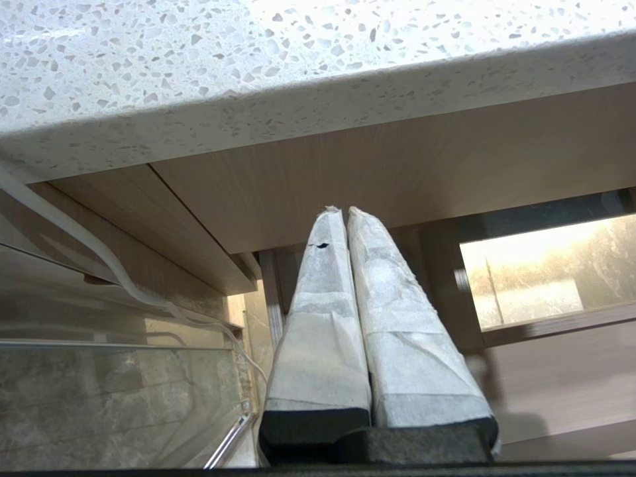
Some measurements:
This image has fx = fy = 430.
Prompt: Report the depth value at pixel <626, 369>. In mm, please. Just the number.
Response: 655

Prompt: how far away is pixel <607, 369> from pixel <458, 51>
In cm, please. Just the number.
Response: 66.2

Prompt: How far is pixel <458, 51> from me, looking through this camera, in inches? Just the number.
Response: 7.1

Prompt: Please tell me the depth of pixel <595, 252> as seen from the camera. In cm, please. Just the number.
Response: 71.8

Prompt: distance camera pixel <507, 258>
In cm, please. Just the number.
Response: 72.6

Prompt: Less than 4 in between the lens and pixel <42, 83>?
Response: No

